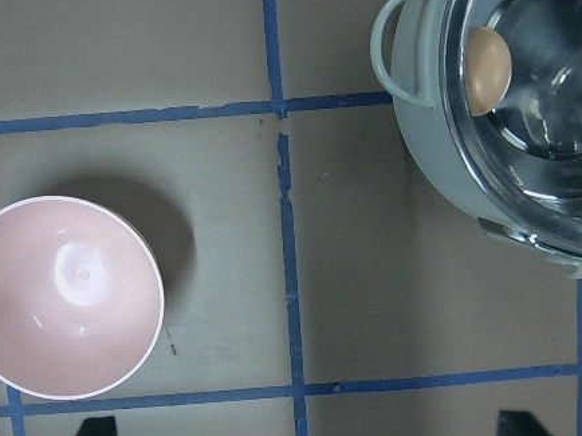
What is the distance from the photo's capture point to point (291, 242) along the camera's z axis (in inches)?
19.95

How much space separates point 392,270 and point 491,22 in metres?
0.20

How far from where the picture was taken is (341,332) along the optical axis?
1.713ft

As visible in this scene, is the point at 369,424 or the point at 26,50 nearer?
the point at 26,50

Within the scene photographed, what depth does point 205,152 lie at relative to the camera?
0.49 m

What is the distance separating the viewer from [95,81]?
0.48 metres

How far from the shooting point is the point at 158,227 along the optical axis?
1.633 ft

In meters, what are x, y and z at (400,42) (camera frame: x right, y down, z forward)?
(0.073, -0.119, 0.423)

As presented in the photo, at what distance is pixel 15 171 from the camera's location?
0.48 metres

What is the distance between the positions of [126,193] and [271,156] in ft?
0.39

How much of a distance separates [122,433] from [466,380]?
29.5 centimetres

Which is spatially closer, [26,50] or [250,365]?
[26,50]

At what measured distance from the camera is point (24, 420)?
51.9 cm

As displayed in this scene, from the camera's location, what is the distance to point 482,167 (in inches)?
14.65

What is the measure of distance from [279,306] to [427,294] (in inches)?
4.80

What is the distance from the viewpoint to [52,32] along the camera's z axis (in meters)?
0.47

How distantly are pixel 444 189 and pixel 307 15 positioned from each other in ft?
0.56

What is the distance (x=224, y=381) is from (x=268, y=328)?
2.36 inches

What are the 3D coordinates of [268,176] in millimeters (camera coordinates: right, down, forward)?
(-18, -33, 496)

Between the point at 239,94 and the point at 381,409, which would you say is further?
the point at 381,409

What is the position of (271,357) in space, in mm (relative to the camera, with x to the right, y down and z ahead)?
(-17, 117, 522)
